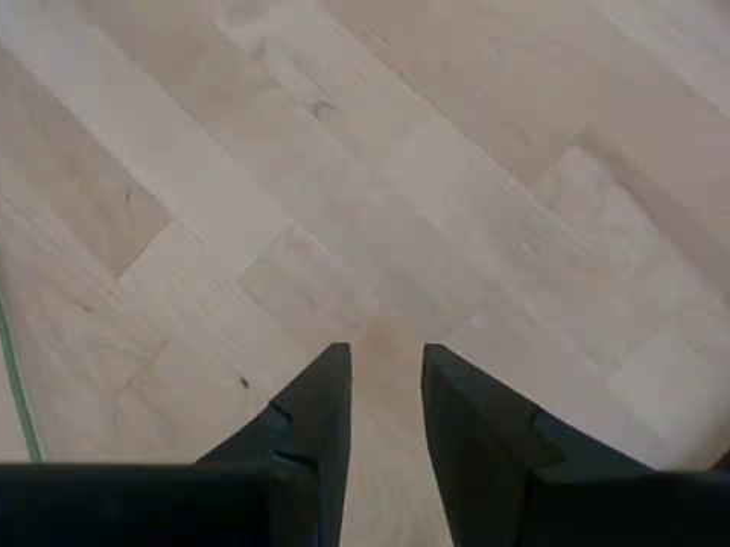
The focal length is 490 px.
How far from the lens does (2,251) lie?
27.1 centimetres

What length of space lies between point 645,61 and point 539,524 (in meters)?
0.27

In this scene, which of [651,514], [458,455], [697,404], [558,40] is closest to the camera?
[651,514]

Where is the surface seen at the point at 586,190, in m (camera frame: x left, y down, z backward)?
(-0.112, -0.042, -0.253)

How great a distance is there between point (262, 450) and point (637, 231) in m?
0.24

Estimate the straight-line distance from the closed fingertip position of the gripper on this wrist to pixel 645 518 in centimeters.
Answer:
7.1

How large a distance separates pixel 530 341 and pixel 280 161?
160 millimetres

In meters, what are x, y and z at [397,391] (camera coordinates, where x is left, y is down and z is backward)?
(-0.016, 0.060, -0.249)

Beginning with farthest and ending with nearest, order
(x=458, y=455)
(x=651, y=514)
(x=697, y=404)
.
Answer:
1. (x=697, y=404)
2. (x=458, y=455)
3. (x=651, y=514)

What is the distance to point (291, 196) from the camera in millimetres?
263

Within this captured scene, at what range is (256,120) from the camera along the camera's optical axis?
0.879 ft

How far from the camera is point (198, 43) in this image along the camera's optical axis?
274mm

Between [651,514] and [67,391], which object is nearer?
[651,514]

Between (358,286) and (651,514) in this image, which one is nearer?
(651,514)

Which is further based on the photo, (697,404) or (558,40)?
(558,40)

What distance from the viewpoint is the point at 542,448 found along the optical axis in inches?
2.45

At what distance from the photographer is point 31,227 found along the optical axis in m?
0.27

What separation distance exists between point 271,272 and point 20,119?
0.18 metres

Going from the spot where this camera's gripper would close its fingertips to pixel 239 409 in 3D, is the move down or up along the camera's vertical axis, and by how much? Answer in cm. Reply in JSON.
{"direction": "down", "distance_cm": 5.2}

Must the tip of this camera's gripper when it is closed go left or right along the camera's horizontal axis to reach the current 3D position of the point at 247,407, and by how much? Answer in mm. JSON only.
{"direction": "left", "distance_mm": 67}

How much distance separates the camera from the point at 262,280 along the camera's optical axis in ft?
0.85

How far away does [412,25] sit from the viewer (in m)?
0.27

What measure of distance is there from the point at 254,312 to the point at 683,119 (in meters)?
0.24

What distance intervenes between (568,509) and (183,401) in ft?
0.78

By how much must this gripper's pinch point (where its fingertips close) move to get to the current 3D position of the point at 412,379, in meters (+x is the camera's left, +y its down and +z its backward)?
(-0.018, 0.034, -0.140)

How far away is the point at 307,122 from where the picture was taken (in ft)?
0.87

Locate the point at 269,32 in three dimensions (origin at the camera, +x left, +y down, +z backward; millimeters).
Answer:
(53, -135, -272)
